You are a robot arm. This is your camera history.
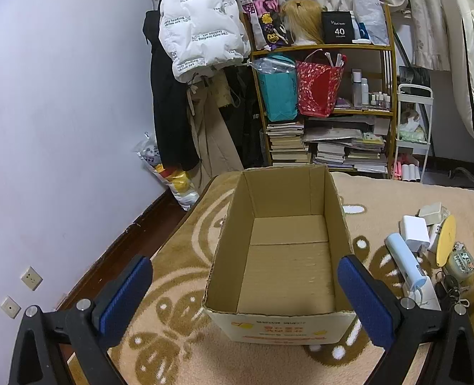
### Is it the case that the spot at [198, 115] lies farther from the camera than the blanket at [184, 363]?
yep

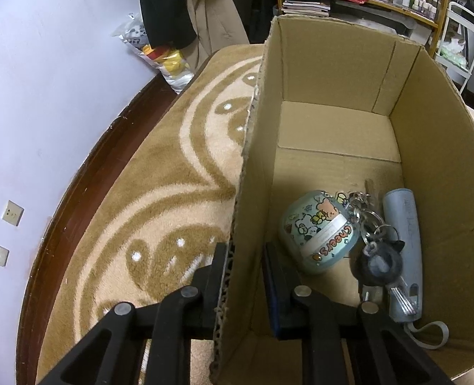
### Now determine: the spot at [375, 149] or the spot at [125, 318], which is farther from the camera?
the spot at [375, 149]

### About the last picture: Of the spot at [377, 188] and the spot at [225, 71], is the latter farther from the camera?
yep

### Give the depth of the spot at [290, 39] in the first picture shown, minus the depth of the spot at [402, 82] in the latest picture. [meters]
0.718m

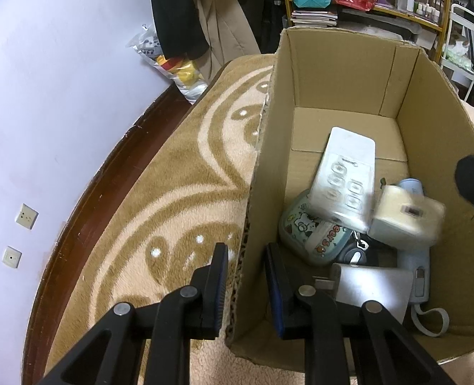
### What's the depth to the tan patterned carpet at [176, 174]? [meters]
0.279m

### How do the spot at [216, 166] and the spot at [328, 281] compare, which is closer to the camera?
the spot at [328, 281]

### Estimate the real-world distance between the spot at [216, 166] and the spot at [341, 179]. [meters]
0.155m

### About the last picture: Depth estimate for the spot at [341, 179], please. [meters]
0.161m

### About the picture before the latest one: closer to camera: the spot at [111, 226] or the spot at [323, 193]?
the spot at [323, 193]

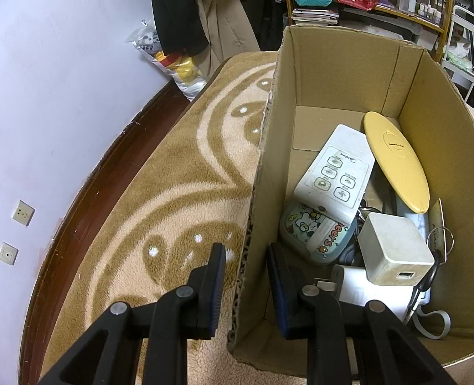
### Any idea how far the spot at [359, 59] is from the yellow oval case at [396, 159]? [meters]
0.106m

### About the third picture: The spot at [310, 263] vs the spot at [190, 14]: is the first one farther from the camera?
nope

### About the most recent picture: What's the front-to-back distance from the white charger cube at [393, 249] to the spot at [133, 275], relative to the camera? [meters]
0.109m

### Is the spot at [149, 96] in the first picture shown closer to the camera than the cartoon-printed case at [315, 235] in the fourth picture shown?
nope

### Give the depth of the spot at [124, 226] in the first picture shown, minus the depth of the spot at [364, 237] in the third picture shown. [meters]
0.952m

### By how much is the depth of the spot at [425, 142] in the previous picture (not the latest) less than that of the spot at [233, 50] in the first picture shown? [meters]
0.558m

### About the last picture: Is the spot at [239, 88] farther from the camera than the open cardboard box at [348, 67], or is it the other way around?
the spot at [239, 88]

